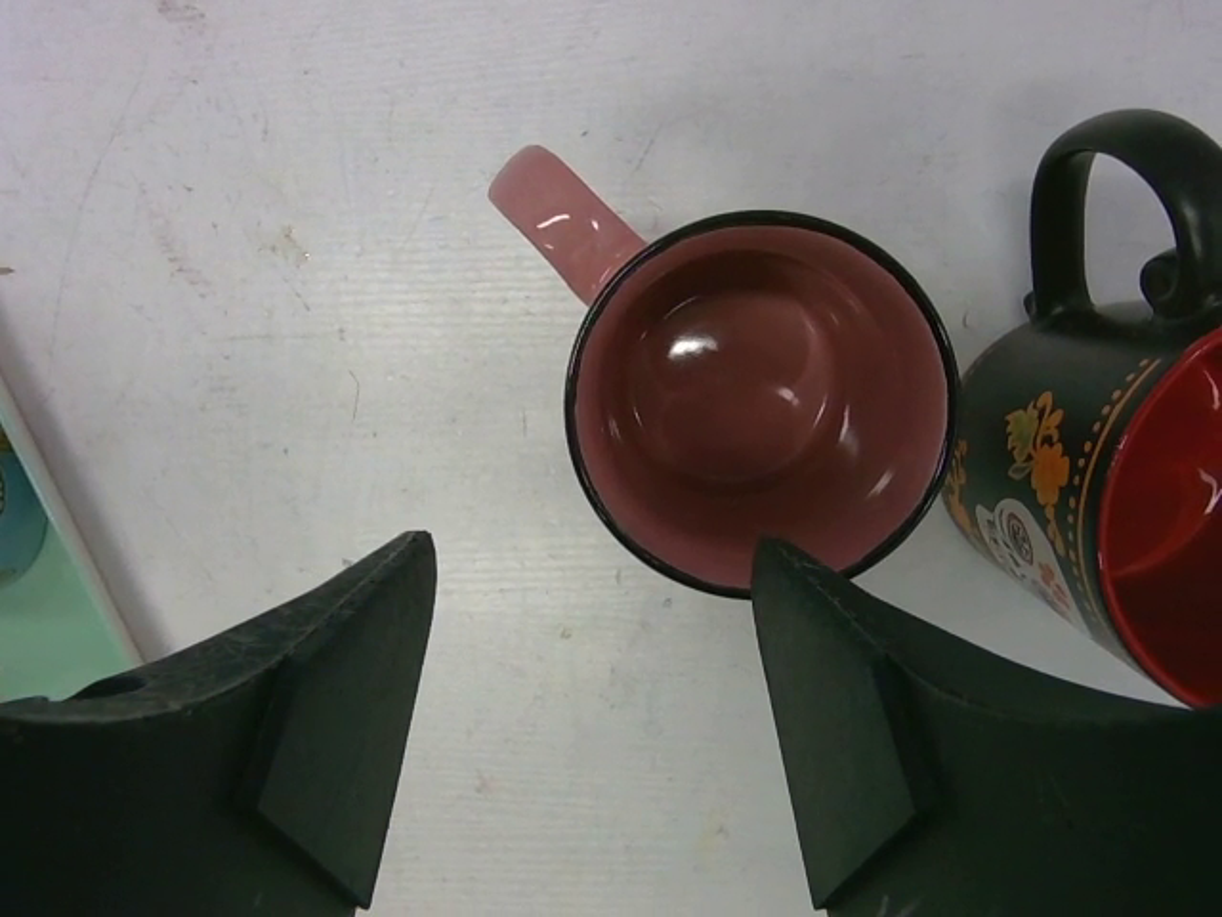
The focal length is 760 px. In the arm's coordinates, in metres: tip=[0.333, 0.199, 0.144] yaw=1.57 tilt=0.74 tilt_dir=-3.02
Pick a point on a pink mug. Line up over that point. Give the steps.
Pink mug: pixel (760, 390)
Spot straight below the gripper: (605, 524)
Gap right in the picture ≈ 0.044 m
Gap up in the picture ≈ 0.025 m
Picture right, in the arm's axes = (cos(yaw), sin(yaw)) = (cos(1.57), sin(1.57)) = (0.001, 1.000)
Picture up, in the arm's axes = (-sin(yaw), cos(yaw)) = (-1.000, 0.001)
Move = gap right × picture right + gap up × picture up = 0.044 × (0.001, 1.000) + 0.025 × (-1.000, 0.001) = (-0.025, 0.044) m
Goal = tip + move = (0.333, 0.199) + (-0.025, 0.044) = (0.308, 0.243) m
Length of the move = √((-0.025)² + 0.044²) = 0.051 m
Lined up before moving (within 0.02 m)? 0.051 ≥ 0.02, so no
